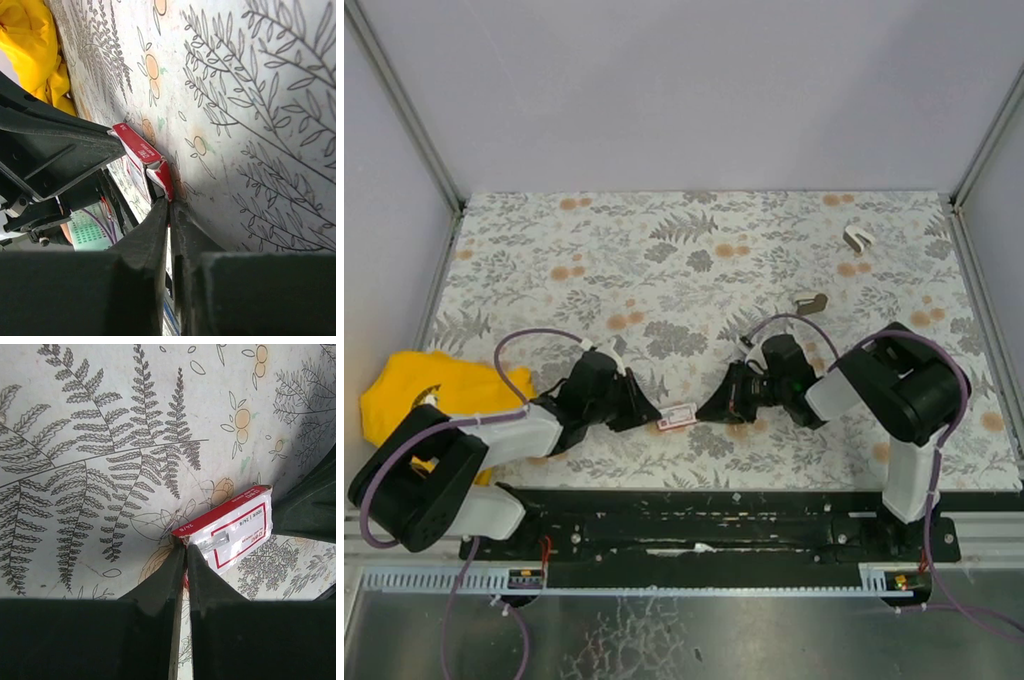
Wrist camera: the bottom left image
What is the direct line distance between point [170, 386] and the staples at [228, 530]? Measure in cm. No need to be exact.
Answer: 8
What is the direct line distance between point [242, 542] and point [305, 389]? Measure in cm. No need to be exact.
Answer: 12
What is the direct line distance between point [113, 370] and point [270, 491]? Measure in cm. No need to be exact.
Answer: 11
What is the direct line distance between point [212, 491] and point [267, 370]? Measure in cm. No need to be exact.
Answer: 8
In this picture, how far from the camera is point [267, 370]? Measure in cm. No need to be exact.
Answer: 15
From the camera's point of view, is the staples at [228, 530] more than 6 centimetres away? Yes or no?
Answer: Yes.
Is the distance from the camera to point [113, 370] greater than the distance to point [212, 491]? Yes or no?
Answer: No.
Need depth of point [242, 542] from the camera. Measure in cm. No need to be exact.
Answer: 16
